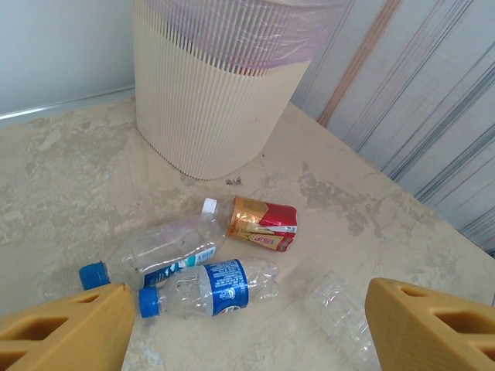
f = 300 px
I want to know how far the dark blue label at (227, 276) is from the camera.
A: 24 in
B: 13 in
B: 13 in
is the dark blue label at (227, 276) thinner than 4 in across
A: No
B: Yes
B: Yes
